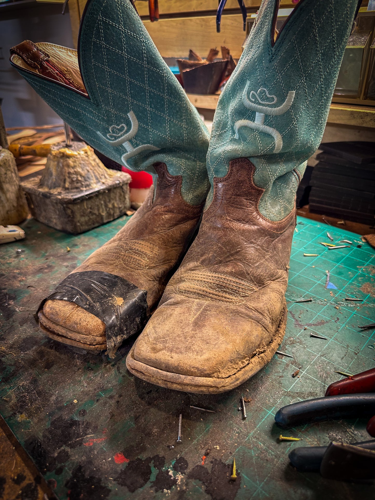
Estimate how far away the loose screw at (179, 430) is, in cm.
29.1
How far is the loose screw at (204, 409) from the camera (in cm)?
30.6
